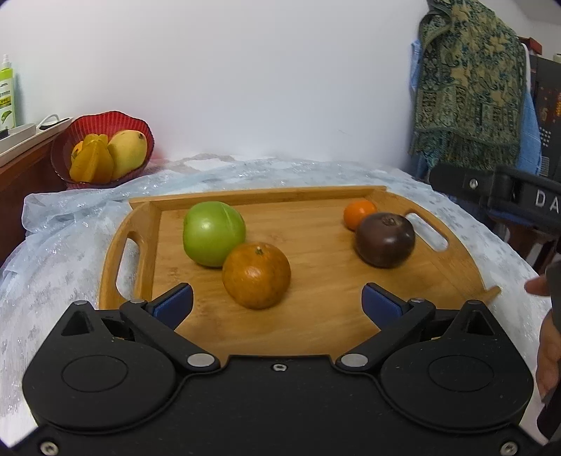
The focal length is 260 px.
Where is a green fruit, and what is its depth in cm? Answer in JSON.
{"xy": [213, 227], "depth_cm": 21.3}
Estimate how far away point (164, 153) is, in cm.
59.3
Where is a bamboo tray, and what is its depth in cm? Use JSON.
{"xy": [320, 317], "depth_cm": 20.5}
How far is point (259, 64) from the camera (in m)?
0.54
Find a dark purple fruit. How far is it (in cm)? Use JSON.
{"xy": [384, 238], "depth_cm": 24.4}
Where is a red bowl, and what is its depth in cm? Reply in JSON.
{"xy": [109, 122], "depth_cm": 45.9}
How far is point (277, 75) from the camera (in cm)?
56.2
